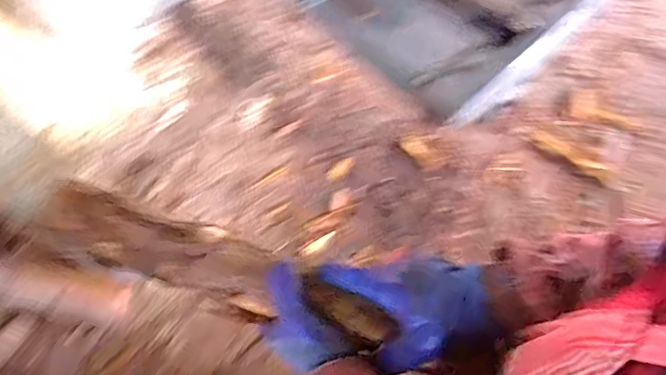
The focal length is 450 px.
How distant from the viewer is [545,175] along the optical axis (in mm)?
1581

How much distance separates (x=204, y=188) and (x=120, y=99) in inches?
23.03

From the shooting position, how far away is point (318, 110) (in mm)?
1697

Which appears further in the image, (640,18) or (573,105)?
(640,18)

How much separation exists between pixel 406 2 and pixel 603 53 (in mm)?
1570

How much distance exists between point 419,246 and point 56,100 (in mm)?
1506

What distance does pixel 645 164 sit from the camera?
63.83 inches

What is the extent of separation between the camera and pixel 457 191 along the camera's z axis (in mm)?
1578

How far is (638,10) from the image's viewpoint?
6.413ft

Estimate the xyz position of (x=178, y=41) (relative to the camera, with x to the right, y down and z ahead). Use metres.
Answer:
(-0.633, -0.597, 1.859)

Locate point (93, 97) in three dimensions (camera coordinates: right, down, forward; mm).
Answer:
(-975, -367, 1849)

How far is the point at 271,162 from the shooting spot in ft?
5.503

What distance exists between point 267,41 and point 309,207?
2.531ft

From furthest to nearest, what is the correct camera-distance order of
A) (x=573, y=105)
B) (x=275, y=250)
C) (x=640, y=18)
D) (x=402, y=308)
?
1. (x=640, y=18)
2. (x=573, y=105)
3. (x=275, y=250)
4. (x=402, y=308)

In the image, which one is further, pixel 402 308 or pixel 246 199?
pixel 246 199

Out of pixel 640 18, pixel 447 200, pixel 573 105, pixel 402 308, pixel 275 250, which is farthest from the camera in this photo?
pixel 640 18

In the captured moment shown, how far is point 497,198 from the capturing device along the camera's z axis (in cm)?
155.9

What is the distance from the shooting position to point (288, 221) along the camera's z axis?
148.7 cm

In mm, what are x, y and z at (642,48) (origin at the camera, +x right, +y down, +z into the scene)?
(1277, -571, 1871)

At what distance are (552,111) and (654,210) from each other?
493 mm

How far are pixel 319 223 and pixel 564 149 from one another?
90.8cm

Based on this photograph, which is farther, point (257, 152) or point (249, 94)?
point (249, 94)

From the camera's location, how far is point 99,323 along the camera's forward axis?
1389mm
